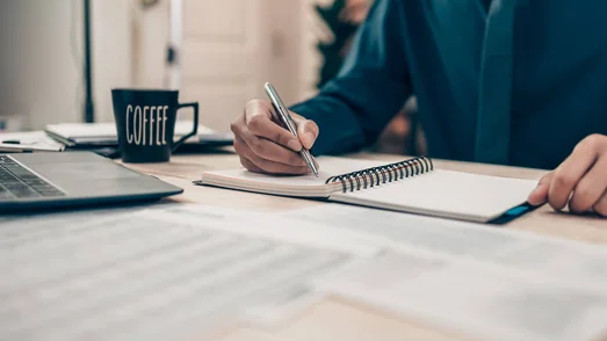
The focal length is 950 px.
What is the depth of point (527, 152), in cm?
145.8
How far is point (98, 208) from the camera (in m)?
0.92
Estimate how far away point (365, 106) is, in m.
1.49
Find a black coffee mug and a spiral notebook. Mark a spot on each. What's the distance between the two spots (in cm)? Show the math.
Black coffee mug: pixel (149, 123), depth ≈ 118.9 cm
Spiral notebook: pixel (391, 187), depth ≈ 100.6 cm
Gap in the image plane ≈ 30.6 cm
Depth gap = 118.9 − 100.6 = 18.3 cm
Straight-line distance = √(gap in the image plane² + depth gap²) = √(30.6² + 18.3²) = 35.7 cm
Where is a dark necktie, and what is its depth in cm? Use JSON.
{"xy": [498, 65], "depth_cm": 137.2}
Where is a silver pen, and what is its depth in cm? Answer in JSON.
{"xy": [289, 124], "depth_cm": 106.3}
